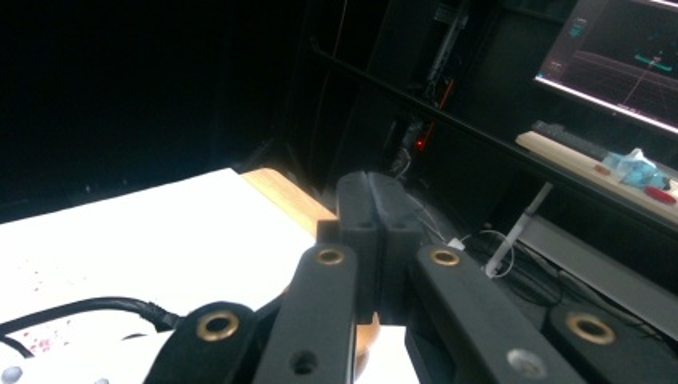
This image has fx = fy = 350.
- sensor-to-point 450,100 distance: 1.96 m
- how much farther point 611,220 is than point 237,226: 0.91 m
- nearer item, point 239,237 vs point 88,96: Point 239,237
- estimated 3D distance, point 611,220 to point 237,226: 1.58 m
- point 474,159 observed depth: 1.75 m
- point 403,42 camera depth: 1.39 m
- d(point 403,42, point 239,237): 1.19 m
